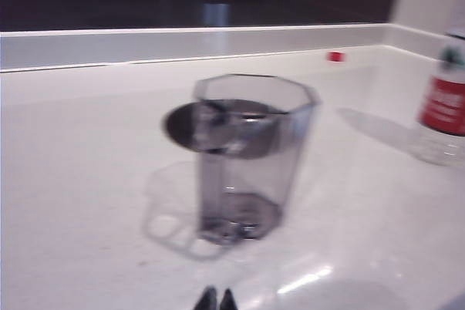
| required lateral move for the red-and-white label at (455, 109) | Right. |
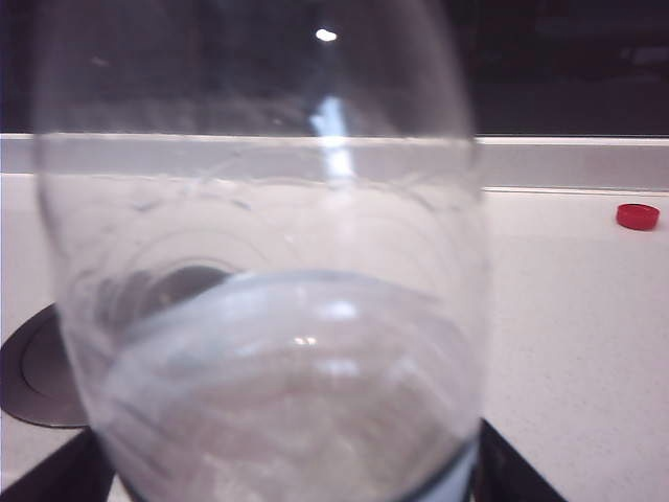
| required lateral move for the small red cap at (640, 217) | Right. |
